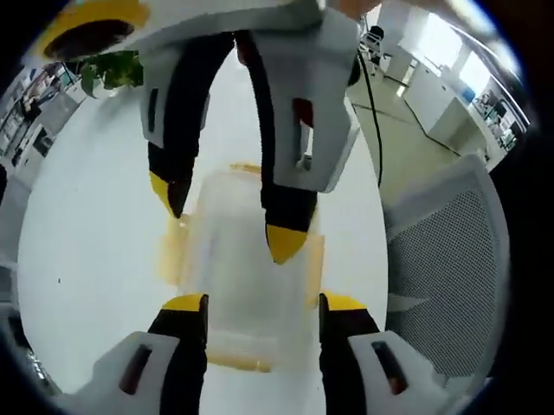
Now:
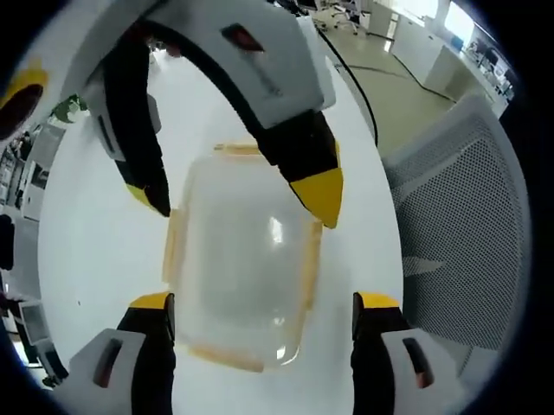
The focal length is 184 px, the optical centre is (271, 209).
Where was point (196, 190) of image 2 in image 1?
[212, 200]
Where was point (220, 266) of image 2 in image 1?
[224, 275]
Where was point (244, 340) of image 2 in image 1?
[236, 348]
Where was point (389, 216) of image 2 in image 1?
[381, 250]
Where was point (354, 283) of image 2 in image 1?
hidden
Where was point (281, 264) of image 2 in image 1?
[283, 281]
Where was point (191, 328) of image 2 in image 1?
hidden
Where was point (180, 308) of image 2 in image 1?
hidden
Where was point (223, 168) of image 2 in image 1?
[241, 185]
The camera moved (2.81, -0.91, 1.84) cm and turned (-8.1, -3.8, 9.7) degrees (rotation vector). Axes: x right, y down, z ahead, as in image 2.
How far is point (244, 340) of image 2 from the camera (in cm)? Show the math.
Same point in image 1: (236, 348)
Lens distortion: too large to triangulate
Estimated depth ≈ 17.0 cm
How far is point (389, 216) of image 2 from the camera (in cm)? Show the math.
Same point in image 1: (381, 250)
Lens distortion: too large to triangulate
Estimated depth ≈ 19.0 cm
